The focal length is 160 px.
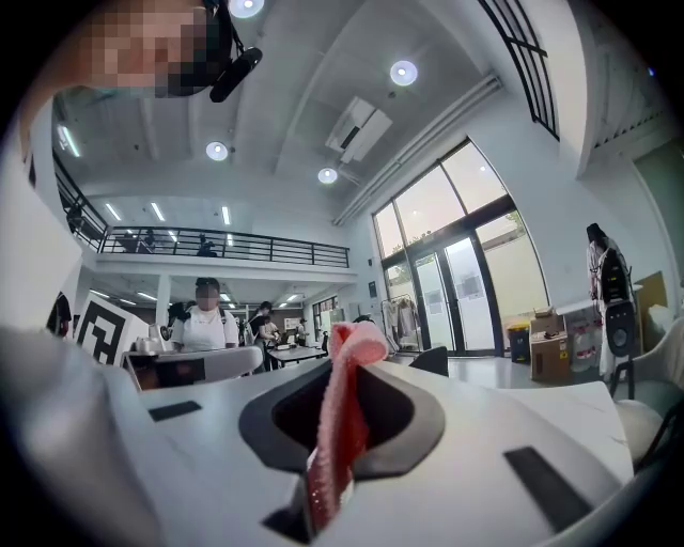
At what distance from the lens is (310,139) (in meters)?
3.79

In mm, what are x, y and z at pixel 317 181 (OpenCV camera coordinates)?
(-957, -3554, 5238)

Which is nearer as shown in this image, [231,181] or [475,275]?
[475,275]

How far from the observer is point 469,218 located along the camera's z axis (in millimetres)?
2701

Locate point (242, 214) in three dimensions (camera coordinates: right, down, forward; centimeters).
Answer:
(-367.7, -235.8, 499.8)

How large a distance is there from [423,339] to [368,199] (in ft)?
14.12

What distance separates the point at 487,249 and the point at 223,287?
23.178ft

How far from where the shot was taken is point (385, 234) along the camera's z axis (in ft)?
15.93

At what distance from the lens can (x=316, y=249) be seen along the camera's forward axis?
207.03 inches

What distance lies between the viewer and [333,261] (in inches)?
215.53

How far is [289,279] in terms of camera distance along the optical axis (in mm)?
4299

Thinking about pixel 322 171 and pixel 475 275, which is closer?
pixel 475 275

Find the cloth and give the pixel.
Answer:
[343, 411]

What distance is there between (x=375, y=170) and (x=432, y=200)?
2.03 metres

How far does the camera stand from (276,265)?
4129mm

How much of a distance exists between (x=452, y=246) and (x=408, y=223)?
4.657ft

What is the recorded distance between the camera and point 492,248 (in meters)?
2.39

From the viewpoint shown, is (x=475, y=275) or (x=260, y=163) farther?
(x=260, y=163)
